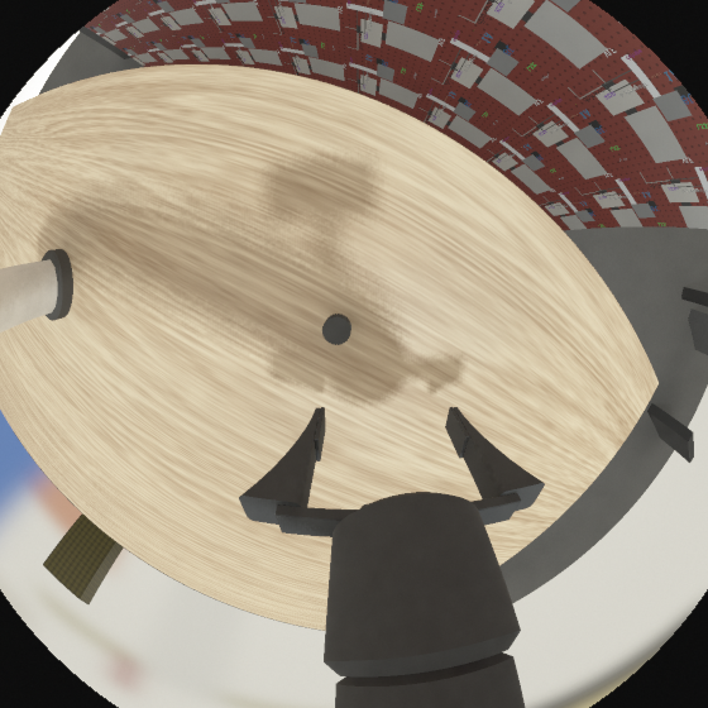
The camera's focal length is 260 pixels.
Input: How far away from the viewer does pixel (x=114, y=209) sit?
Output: about 155 mm
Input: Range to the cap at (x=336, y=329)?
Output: about 179 mm
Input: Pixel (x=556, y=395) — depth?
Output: about 209 mm
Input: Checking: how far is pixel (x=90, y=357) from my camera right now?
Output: about 205 mm
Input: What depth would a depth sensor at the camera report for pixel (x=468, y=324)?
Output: about 190 mm
